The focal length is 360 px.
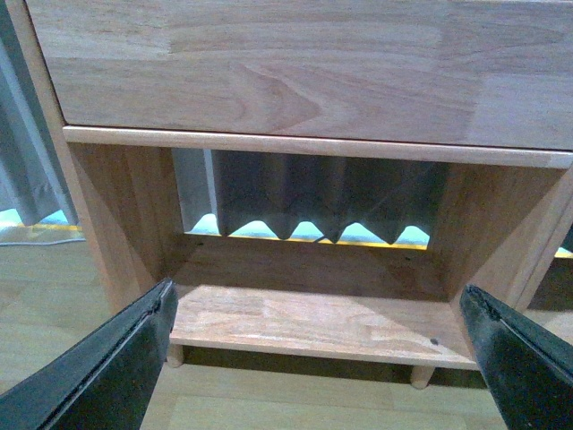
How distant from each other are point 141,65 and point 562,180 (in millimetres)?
449

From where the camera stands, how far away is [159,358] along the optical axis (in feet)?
0.30

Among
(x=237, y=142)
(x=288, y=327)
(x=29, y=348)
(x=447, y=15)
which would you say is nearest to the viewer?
(x=447, y=15)

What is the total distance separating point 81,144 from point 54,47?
10.4cm

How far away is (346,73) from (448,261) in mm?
467

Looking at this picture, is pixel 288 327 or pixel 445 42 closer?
pixel 445 42

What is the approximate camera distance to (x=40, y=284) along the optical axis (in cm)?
95.4

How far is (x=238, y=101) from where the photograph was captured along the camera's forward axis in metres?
0.36

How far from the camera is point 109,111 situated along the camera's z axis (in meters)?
0.38

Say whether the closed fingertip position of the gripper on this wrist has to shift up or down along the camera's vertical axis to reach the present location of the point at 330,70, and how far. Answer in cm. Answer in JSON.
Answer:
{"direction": "up", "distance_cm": 16.4}

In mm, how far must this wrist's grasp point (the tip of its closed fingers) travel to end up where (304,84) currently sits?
293

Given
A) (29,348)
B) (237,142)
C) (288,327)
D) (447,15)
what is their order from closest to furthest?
1. (447,15)
2. (237,142)
3. (288,327)
4. (29,348)

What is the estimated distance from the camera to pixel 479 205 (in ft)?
1.82

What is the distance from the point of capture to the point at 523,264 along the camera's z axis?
17.22 inches

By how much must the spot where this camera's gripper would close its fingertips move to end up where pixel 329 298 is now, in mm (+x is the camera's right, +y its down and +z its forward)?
(71, 124, 560)

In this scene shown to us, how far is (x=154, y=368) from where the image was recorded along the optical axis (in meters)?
0.09

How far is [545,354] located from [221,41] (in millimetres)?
346

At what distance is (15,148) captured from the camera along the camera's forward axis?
0.89 metres

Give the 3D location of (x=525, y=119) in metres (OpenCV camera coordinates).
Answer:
(0.231, -0.096, 0.341)

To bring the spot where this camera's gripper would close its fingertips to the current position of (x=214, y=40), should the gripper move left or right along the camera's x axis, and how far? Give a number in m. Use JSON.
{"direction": "left", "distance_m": 0.076}

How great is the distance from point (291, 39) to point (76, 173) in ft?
0.96

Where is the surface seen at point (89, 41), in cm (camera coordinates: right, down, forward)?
(-19.2, -17.4, 34.6)

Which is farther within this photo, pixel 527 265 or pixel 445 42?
pixel 527 265

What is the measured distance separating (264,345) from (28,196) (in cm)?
78.8

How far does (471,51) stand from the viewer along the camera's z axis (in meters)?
0.32

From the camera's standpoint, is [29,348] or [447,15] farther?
[29,348]

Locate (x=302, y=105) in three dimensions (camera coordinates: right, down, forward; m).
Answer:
(0.016, -0.114, 0.356)
